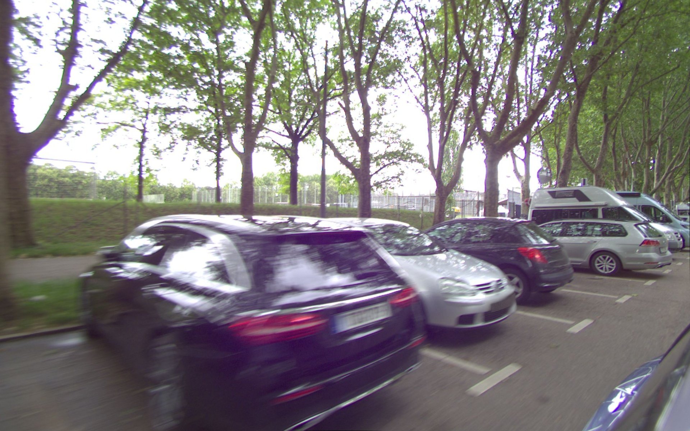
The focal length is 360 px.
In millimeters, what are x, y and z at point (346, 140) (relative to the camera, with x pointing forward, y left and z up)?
(37033, -590, 7079)

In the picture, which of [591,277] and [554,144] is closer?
[591,277]

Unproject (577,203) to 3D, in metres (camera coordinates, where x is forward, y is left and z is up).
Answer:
(14.00, -9.32, 0.30)

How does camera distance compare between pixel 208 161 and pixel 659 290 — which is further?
pixel 208 161

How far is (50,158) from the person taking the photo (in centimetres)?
1686

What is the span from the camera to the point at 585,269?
9.87 metres

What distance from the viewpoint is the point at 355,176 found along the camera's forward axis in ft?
62.0

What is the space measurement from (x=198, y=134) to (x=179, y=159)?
19.5ft

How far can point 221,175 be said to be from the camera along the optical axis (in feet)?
77.3

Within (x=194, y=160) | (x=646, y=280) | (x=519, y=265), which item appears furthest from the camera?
(x=194, y=160)

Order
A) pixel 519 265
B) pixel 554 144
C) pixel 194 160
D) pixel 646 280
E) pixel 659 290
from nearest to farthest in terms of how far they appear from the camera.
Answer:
pixel 519 265 < pixel 659 290 < pixel 646 280 < pixel 194 160 < pixel 554 144

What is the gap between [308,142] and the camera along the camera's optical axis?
33.3 meters

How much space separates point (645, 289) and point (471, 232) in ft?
12.2

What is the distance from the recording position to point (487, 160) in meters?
13.6

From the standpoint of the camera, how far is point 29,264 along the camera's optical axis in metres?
8.66

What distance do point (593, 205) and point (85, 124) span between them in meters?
28.7

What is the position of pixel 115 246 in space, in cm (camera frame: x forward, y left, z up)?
(398, 251, -38)

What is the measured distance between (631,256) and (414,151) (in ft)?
80.3

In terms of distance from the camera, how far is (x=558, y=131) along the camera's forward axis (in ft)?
113

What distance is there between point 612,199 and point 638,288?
752cm

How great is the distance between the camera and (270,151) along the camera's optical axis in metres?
32.8

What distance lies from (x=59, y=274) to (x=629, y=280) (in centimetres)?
1152
